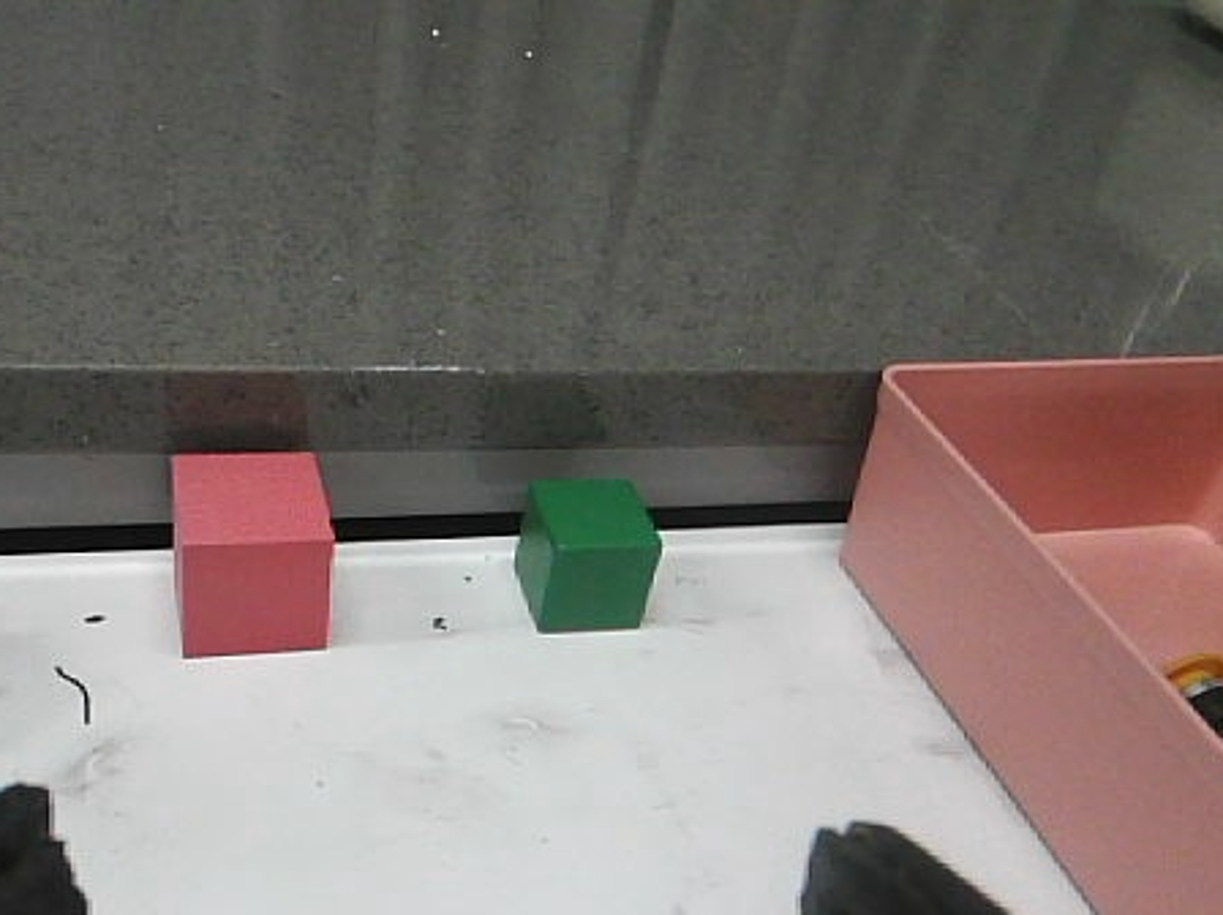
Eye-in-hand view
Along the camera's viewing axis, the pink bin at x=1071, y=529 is 69.7 cm out.
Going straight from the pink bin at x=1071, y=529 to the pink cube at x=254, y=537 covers 43.5 cm.
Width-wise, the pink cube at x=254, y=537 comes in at 6.1 cm.
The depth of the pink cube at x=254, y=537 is 51.9 cm.
